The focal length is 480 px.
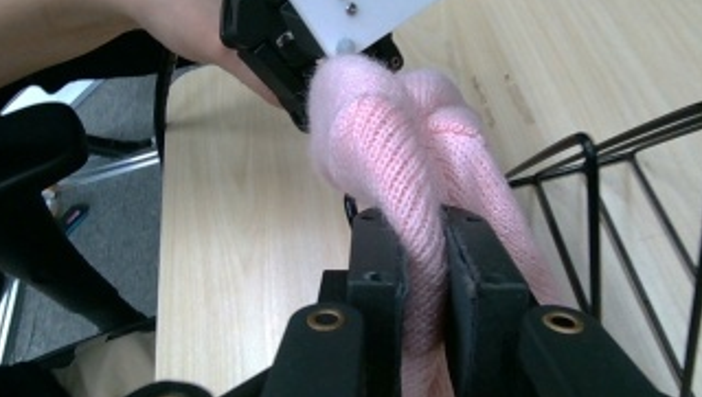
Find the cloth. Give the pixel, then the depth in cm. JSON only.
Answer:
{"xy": [420, 176], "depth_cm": 9.5}

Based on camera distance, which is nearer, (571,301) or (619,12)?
(571,301)

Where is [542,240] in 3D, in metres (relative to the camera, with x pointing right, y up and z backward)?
(0.120, -0.026, -0.292)

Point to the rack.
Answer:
(694, 218)

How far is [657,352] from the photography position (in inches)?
9.71

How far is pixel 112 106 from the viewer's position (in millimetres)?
1457

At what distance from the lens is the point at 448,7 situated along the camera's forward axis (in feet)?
1.36

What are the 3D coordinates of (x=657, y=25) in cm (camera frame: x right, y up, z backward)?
(23.1, 13.1, -35.2)

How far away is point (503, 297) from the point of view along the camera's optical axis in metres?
0.07

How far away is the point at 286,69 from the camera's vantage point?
22.1 cm

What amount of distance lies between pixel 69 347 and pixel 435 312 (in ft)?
1.92

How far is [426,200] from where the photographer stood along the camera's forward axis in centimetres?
9.3

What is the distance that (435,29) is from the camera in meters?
0.41

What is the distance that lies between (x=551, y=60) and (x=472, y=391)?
34.1 centimetres

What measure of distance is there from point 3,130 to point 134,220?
0.89 metres

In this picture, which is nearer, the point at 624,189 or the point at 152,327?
the point at 624,189

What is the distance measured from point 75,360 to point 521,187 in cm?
42.9

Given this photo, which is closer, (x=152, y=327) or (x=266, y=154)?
(x=266, y=154)

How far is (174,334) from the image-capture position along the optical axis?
1.050 ft
